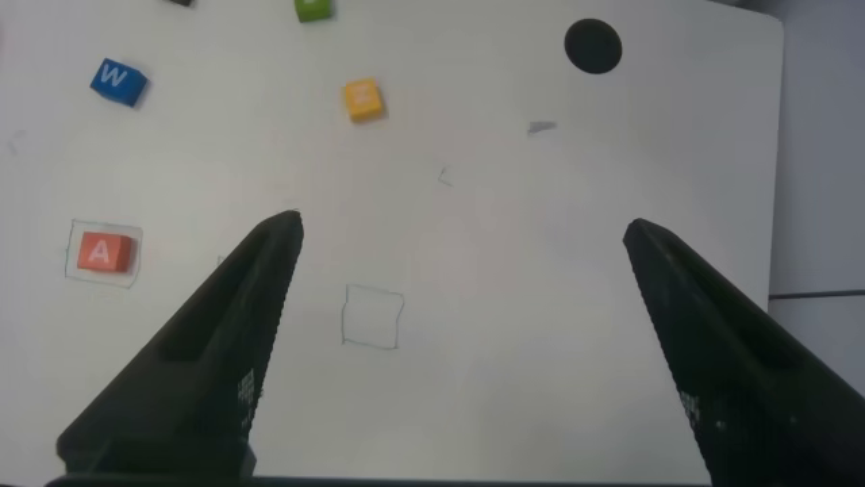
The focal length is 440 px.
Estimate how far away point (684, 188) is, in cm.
41.7
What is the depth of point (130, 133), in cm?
37.5
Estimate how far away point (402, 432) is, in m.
0.364
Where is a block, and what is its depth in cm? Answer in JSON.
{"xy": [118, 83], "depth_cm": 36.5}
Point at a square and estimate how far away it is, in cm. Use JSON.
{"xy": [373, 305], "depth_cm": 37.6}
